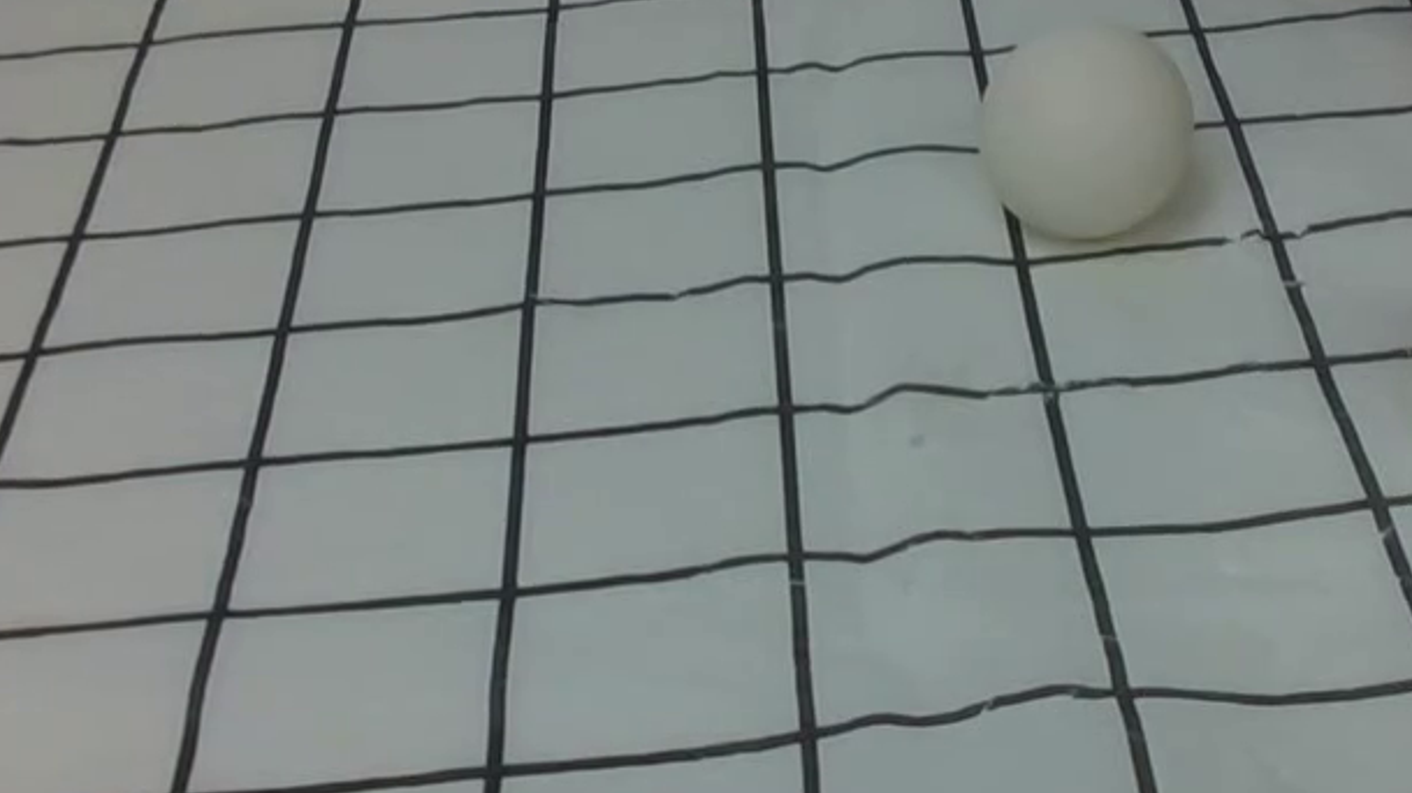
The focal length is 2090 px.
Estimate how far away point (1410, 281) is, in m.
0.385
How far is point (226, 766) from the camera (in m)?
0.322
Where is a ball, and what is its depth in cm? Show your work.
Location: (1088, 117)
Opposite edges: (1087, 26), (1087, 239)
Size in pixels = 239 − 26 = 213 px
True size ≈ 3.9 cm
Distance = focal length × true size ÷ size in pixels = 2090 × 3.9 ÷ 213 = 38.3 cm
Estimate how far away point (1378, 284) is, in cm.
38.6
